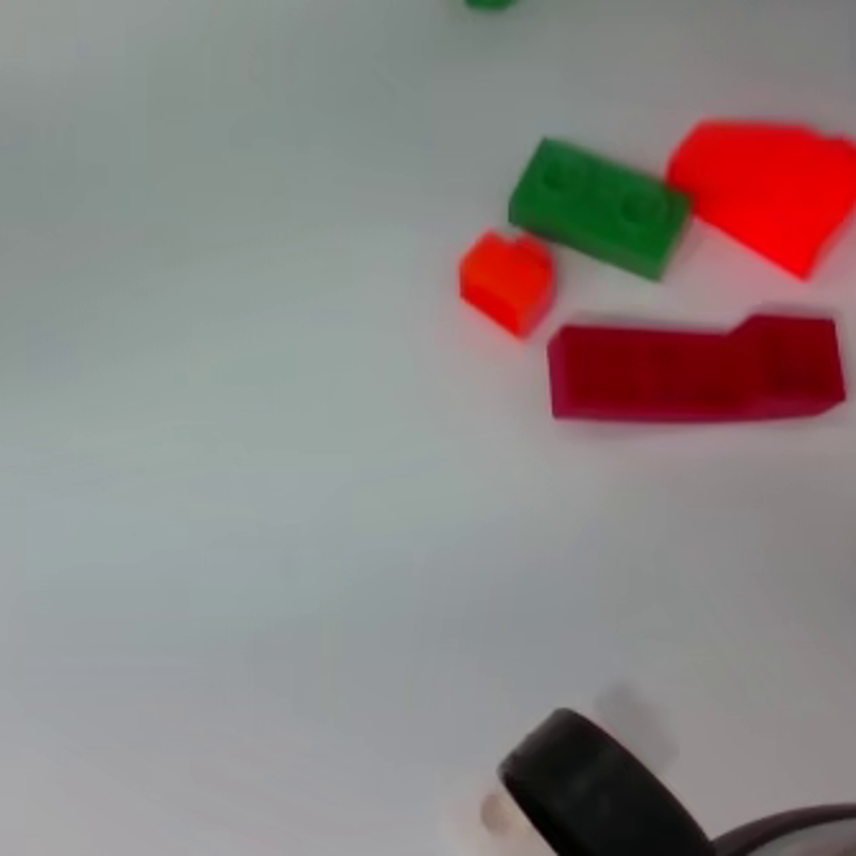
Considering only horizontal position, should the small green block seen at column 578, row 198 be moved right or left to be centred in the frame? left
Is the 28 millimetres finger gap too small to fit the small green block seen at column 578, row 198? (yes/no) No.
